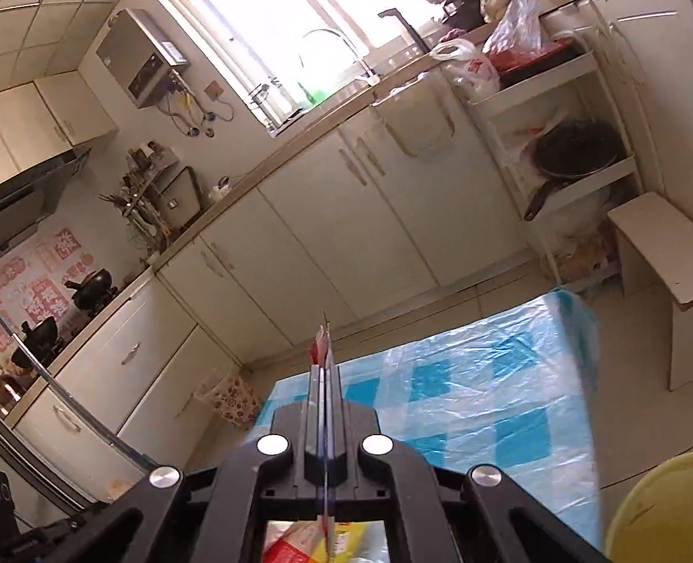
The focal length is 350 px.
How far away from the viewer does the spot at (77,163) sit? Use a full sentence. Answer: Along the camera's viewing axis, the spot at (77,163) is 134.2 cm out.
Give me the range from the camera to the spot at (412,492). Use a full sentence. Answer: The spot at (412,492) lies at roughly 6.0 cm from the camera.
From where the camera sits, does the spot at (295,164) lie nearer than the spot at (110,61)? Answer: Yes.
